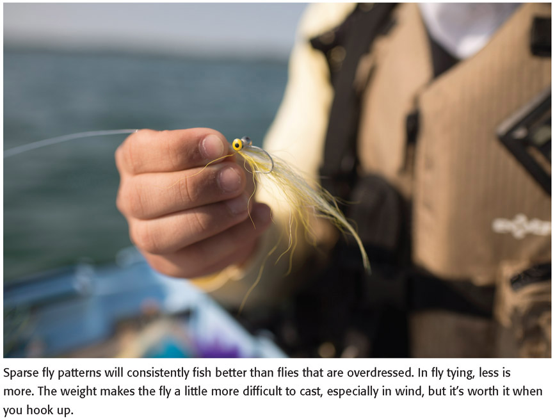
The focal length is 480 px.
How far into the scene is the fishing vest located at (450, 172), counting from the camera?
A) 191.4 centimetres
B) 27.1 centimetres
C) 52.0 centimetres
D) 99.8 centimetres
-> C) 52.0 centimetres
